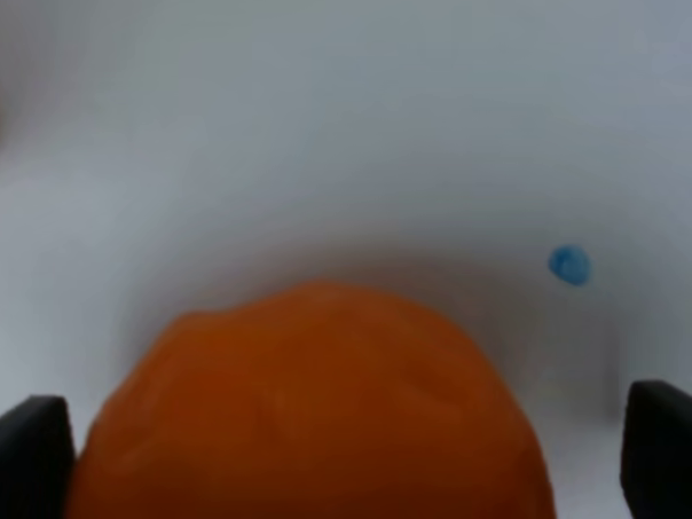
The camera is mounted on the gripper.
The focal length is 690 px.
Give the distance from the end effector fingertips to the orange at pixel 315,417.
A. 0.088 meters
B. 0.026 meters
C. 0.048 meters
B
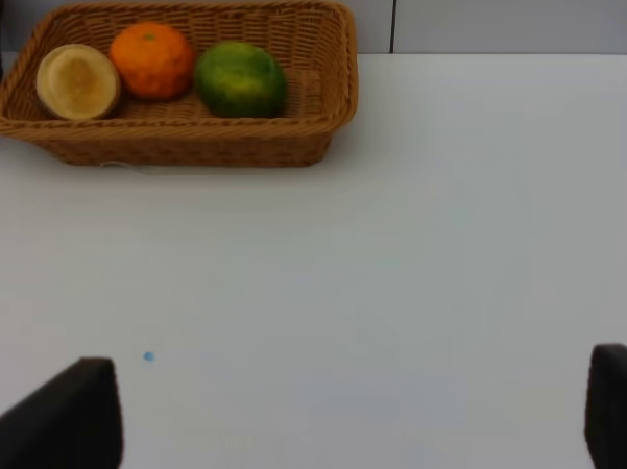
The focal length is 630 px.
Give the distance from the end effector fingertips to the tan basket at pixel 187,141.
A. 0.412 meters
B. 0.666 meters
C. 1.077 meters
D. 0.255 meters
A
